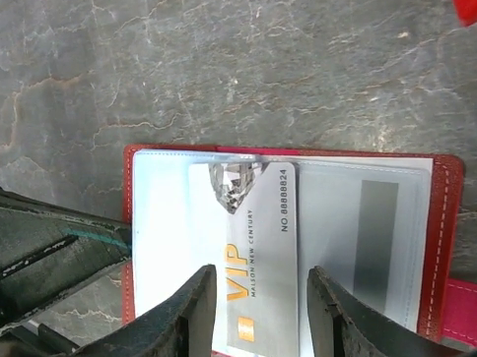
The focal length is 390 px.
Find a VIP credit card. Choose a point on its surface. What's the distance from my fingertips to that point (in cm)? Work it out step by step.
Where the fingertips would meet: pixel (260, 276), depth ≈ 14.9 cm
VIP credit card: pixel (249, 197), depth ≈ 16.2 cm
Forward = object depth - fingertip depth = 16.2 - 14.9 = 1.3 cm
Right of the fingertips ≈ -0.5 cm
Down from the fingertips ≈ -3.2 cm
Total distance = √(forward² + right² + down²) = √(1.3² + (-0.5)² + (-3.2)²) = 3.5 cm
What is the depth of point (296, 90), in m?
0.151
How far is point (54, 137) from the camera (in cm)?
24.7
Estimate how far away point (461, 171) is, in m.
0.125
